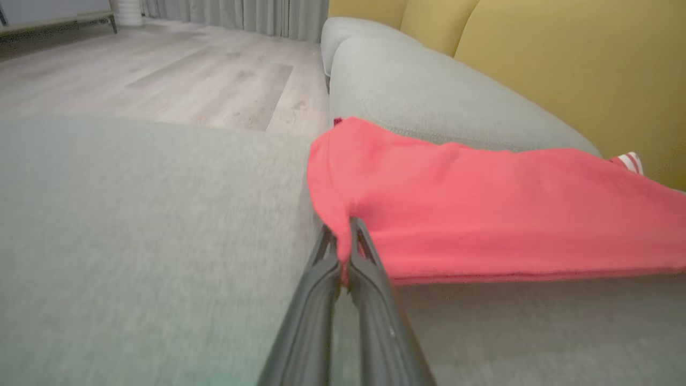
Comparing the point at (94, 78) and the point at (631, 307), the smaller distance from the camera belongs to the point at (631, 307).
The point at (326, 267) appears at a camera distance of 79 mm.
Measured from the camera, the point at (629, 52) is 543 mm away.
Between the point at (299, 126) and the point at (388, 168), the one lying at greater depth is the point at (299, 126).
The image puts the point at (454, 308) at a depth of 127 mm.
